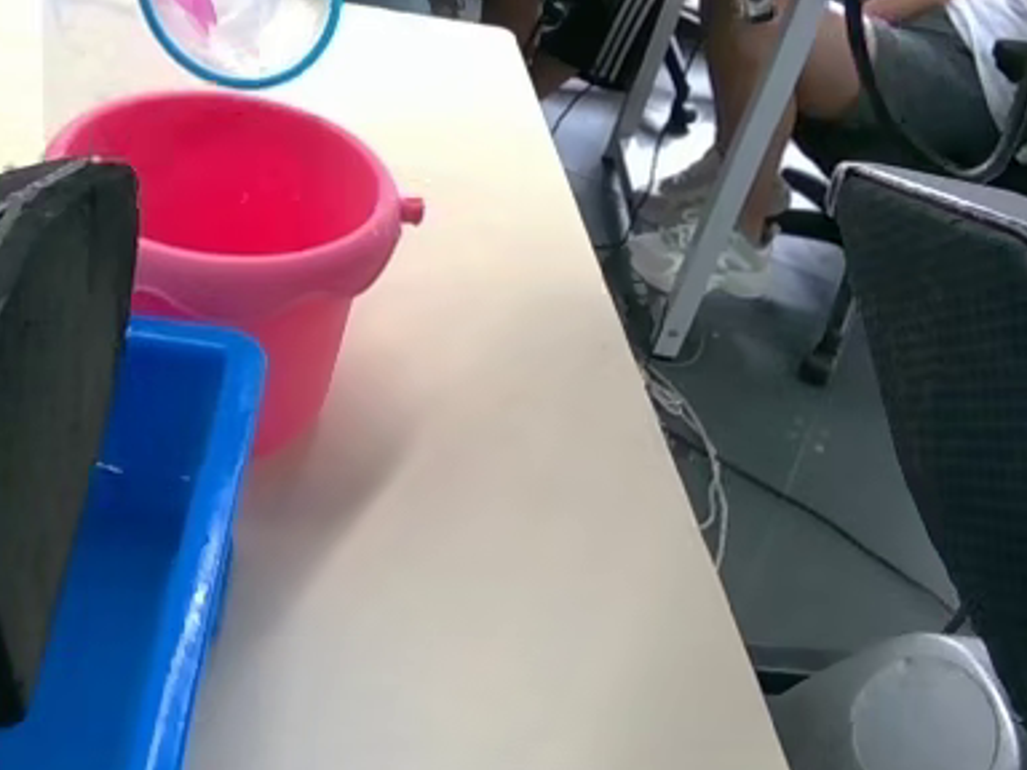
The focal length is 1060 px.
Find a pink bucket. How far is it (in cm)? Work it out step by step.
Location: (274, 217)
Edges: (139, 96), (344, 333)
Size in the image = √((344 - 139)² + (333 - 96)²) = 313 px
Physical size ≈ 9.9 cm
Distance = focal length · physical size / size in the image = 1060 · 9.9 / 313 = 33.5 cm
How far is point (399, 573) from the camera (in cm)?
31.8
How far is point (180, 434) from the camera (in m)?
0.278
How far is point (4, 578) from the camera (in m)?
0.066
